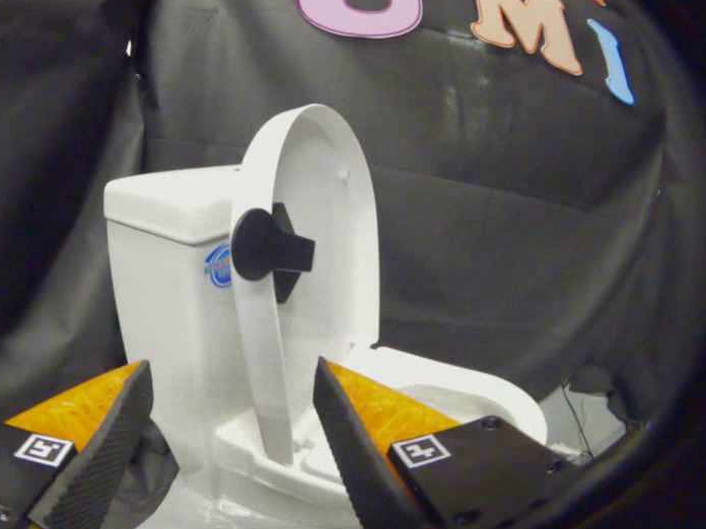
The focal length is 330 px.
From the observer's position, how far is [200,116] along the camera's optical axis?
556 millimetres

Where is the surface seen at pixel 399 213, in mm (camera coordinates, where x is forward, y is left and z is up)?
(695, -101, 120)

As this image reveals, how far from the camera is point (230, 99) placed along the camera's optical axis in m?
0.558

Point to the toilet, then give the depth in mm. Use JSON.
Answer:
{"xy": [196, 309], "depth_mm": 251}

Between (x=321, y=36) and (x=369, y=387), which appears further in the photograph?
(x=321, y=36)

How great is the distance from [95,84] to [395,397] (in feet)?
2.022

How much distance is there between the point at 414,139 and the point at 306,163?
36.9 cm

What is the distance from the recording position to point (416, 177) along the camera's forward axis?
26.29 inches

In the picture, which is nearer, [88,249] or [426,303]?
[88,249]

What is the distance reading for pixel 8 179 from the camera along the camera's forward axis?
0.755 ft

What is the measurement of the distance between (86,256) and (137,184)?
0.297m

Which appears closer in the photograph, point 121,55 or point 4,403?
point 4,403

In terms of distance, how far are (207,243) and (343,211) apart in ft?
0.900

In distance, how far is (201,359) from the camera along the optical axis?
0.278 meters

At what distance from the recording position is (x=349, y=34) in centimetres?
52.8

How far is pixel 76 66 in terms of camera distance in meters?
0.275

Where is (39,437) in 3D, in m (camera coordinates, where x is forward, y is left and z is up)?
(0.048, 0.078, -0.060)

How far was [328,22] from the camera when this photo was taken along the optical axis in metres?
0.511

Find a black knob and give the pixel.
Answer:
(264, 247)
